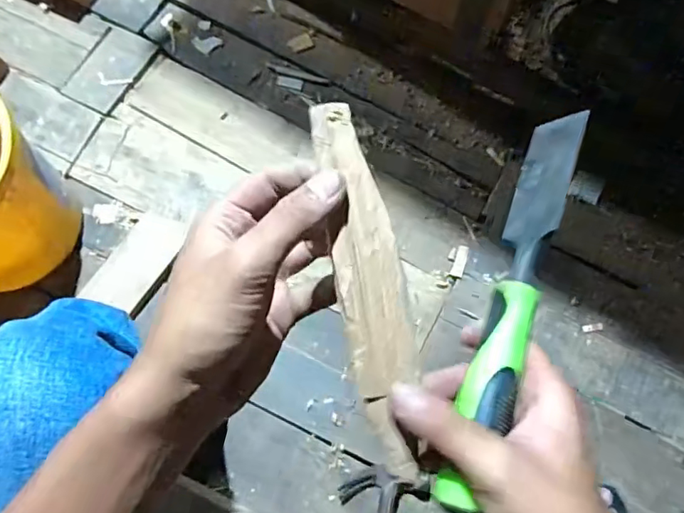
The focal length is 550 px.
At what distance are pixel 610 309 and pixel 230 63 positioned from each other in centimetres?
78.0

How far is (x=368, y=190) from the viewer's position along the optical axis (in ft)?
0.915

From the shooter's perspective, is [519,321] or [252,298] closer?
[252,298]

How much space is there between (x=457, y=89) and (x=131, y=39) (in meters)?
0.597

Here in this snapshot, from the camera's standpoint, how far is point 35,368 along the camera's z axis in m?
0.337

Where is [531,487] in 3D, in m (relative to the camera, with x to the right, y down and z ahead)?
(0.089, 0.108, 0.245)

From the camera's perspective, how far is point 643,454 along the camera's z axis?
31.38 inches

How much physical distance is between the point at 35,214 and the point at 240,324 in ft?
2.163

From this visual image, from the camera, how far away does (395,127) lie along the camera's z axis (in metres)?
1.001

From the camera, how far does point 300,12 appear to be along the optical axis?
1046mm

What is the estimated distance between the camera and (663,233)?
862mm

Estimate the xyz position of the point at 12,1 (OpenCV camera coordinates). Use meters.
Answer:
(-0.590, -0.457, 1.062)

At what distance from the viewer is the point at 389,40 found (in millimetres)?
1011

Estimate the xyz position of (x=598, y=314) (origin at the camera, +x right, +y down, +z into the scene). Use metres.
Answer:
(0.415, 0.094, 0.859)

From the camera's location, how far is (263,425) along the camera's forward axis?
0.819 m

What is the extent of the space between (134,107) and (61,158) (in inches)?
5.93

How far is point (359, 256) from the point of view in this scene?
0.912 ft

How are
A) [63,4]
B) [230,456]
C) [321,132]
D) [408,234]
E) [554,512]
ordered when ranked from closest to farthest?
[554,512] → [321,132] → [230,456] → [408,234] → [63,4]

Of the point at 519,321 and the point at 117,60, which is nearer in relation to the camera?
the point at 519,321

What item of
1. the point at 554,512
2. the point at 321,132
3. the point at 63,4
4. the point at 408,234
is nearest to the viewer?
the point at 554,512

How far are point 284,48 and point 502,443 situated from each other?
0.919m

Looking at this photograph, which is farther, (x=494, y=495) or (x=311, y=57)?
(x=311, y=57)

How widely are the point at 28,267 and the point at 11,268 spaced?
1.29 inches
